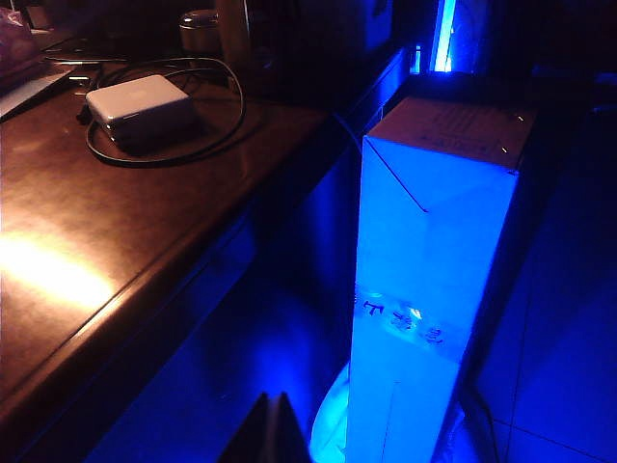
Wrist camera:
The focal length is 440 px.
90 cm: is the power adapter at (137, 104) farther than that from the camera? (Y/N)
N
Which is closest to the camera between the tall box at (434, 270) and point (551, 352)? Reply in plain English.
Of the two, the tall box at (434, 270) and point (551, 352), the one nearest the camera is the tall box at (434, 270).
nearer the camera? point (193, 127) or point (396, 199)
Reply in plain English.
Between point (193, 127) and point (396, 199), the one closer to the camera is point (396, 199).
